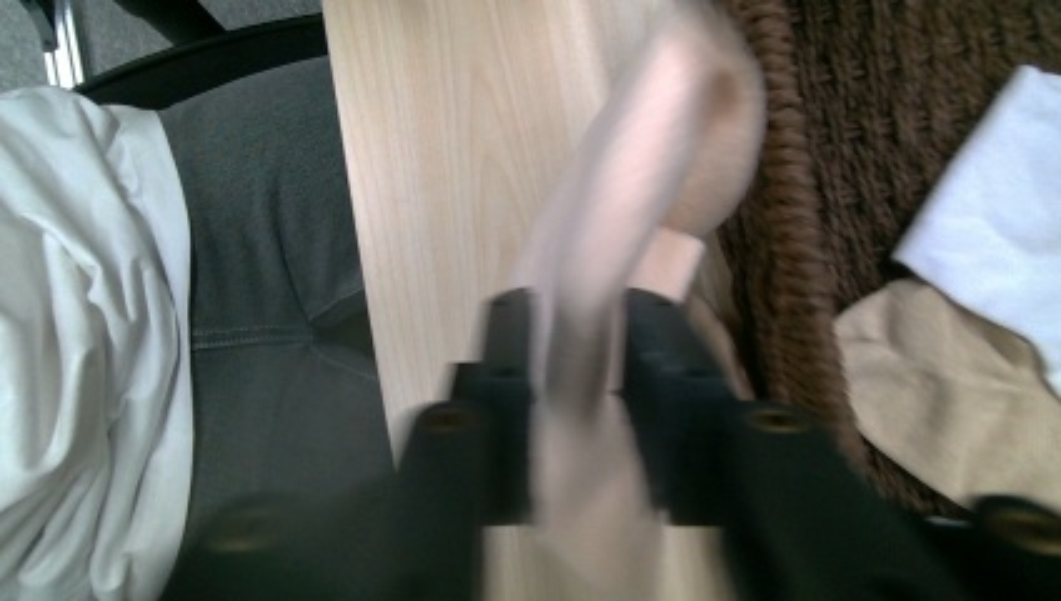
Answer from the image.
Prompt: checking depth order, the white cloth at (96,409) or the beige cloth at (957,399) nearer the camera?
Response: The beige cloth.

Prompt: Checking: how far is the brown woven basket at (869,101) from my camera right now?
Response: 215 millimeters.

